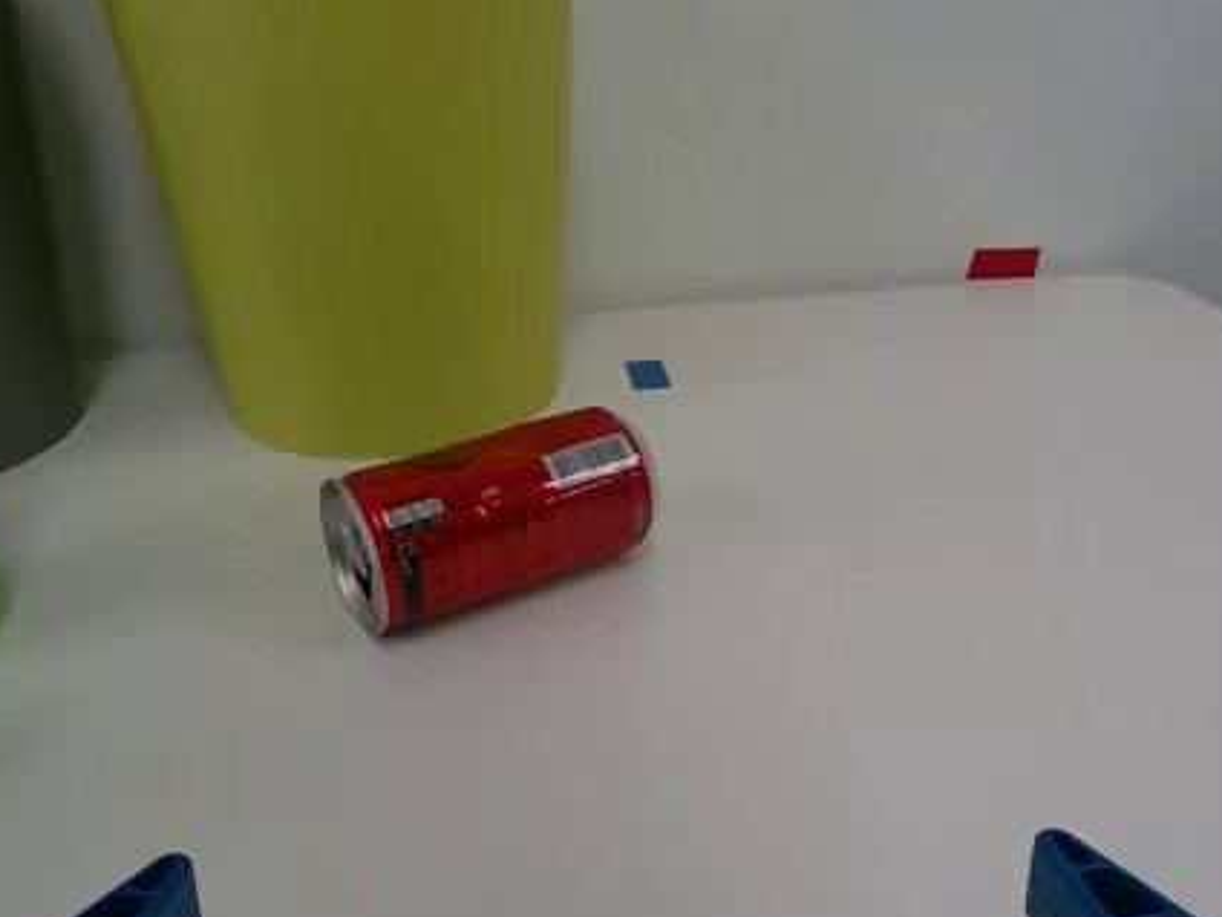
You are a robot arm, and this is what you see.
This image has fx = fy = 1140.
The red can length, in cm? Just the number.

11.3

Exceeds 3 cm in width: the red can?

Yes.

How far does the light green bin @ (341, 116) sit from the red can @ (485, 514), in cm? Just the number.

16.9

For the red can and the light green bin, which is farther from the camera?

light green bin

